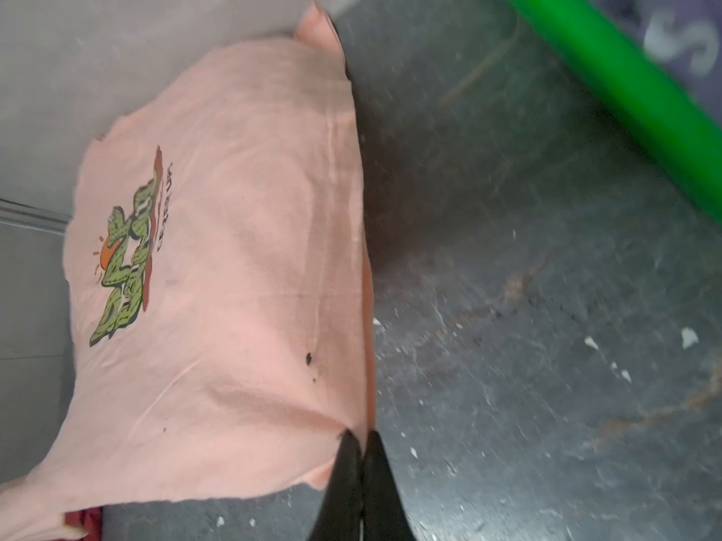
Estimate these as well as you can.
Prompt: Give me the depth of the spot at (705, 301). (in inches)
Response: ~6.9 inches

Prompt: What's the distance to the spot at (290, 116) from the camera position? (in inches)
Response: ~8.6 inches

Prompt: What's the depth of the spot at (666, 115) in this frame? (in inches)
Response: ~5.2 inches

Prompt: Is the spot at (620, 218) nearer the camera than the spot at (442, 166) is?
Response: yep

Prompt: Where along the depth axis is the spot at (451, 522), counting from the camera? (in inches)
Response: ~8.9 inches

Prompt: How much distance separates the camera from the spot at (429, 163)? (in inches)
Response: ~10.8 inches

